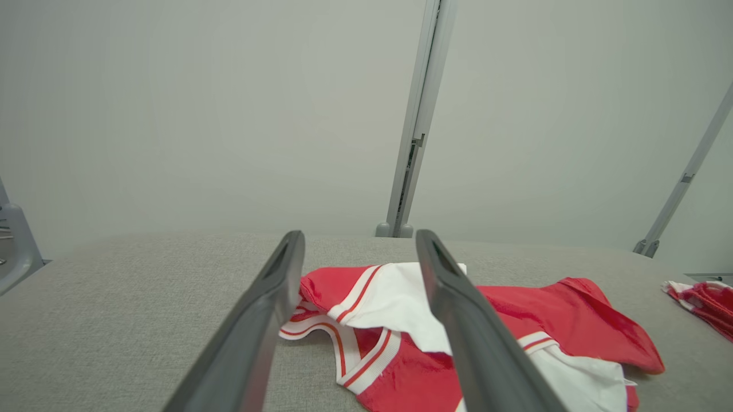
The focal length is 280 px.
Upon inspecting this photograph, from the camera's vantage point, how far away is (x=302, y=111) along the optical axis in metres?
0.668

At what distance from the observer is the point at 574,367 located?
220mm

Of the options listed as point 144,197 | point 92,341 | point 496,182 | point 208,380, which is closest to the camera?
point 208,380

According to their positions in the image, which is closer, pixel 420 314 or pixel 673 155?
pixel 420 314

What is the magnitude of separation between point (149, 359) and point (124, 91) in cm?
64.1

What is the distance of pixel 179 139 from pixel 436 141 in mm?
634

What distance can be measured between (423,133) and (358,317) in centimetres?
61.2

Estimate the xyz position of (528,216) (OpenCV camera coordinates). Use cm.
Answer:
(52.2, -1.0, 90.5)

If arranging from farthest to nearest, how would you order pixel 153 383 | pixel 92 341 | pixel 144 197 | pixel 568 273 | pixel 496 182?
pixel 496 182 > pixel 144 197 > pixel 568 273 > pixel 92 341 > pixel 153 383

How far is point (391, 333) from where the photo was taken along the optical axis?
0.229 meters

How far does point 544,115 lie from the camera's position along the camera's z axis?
30.40 inches

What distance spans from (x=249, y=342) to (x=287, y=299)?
0.059ft

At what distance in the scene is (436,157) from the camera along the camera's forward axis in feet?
2.531

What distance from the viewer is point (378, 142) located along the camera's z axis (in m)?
0.730

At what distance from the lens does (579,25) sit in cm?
68.5

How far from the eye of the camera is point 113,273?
311mm

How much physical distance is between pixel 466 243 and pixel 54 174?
3.093ft

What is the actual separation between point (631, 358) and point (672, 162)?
1.086 meters

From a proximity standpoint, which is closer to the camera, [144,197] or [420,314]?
[420,314]

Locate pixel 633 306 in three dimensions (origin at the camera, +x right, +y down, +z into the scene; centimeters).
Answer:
(36.7, 12.2, 37.4)

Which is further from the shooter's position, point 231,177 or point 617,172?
point 617,172

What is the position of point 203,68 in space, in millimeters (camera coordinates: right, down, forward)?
(-358, -327, 597)

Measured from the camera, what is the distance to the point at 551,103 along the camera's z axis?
76.0 centimetres
